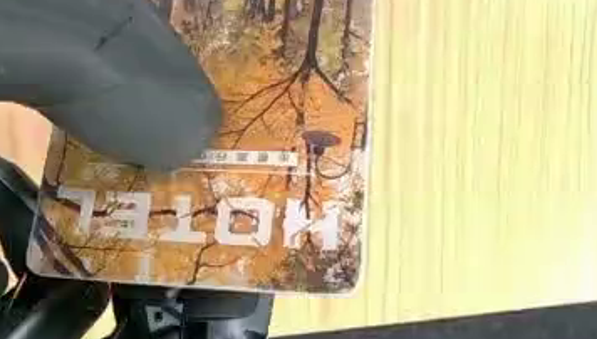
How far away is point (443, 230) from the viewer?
1.093 ft

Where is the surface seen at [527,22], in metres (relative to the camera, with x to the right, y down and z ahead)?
(0.106, -0.068, 0.368)

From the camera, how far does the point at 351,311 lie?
300 mm

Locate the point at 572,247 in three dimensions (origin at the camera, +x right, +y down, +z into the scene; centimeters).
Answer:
(13.7, 4.1, 38.7)

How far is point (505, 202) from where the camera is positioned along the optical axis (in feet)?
1.173

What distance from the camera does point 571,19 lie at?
0.386m

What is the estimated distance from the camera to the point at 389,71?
31.7 centimetres

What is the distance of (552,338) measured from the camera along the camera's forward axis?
4.642 feet

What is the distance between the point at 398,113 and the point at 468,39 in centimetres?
5.4

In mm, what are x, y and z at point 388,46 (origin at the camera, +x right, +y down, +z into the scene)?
(36, -50, 317)

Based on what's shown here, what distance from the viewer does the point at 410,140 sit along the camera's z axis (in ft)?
1.056

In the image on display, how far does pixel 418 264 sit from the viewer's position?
1.062ft

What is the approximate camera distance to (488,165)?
13.80 inches
